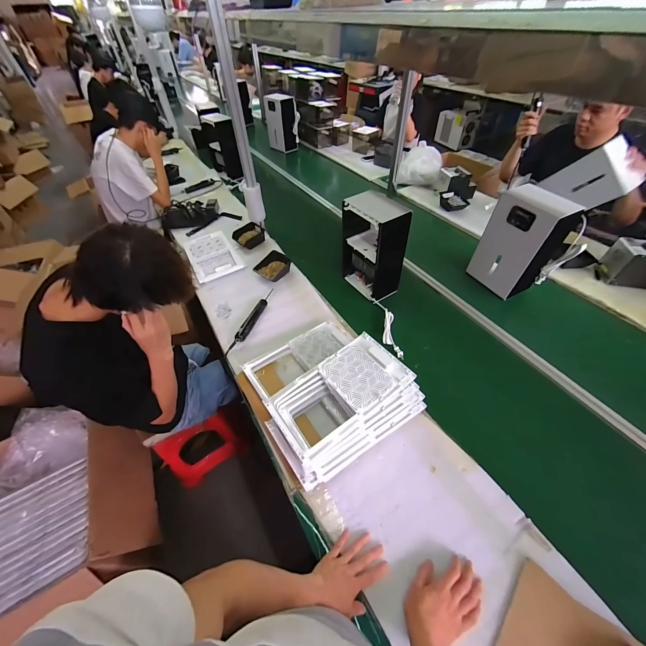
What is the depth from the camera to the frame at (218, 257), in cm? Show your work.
Opposite edges: (196, 279), (243, 261)
Actual size across the view ≈ 24.0 cm
Size in the image = √((243 − 196)² + (279 − 261)²) = 50 px
Focal length ≈ 280 px
Distance from the camera = focal length × actual size / size in the image = 280 × 24.0 / 50 = 134.4 cm
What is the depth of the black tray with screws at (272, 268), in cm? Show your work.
Opposite edges: (262, 277), (285, 255)
Actual size across the view ≈ 14.0 cm
Size in the image = √((285 − 262)² + (277 − 255)²) = 32 px
Distance from the camera = focal length × actual size / size in the image = 280 × 14.0 / 32 = 122.5 cm
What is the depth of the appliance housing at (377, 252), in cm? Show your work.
Opposite edges: (382, 193), (362, 295)
Actual size across the view ≈ 39.0 cm
Size in the image = √((382 − 362)² + (295 − 193)²) = 104 px
Distance from the camera = focal length × actual size / size in the image = 280 × 39.0 / 104 = 105.0 cm
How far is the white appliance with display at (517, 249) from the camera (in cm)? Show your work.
Opposite edges: (554, 194), (484, 287)
Actual size across the view ≈ 42.4 cm
Size in the image = √((554 − 484)² + (287 − 194)²) = 116 px
Distance from the camera = focal length × actual size / size in the image = 280 × 42.4 / 116 = 102.3 cm
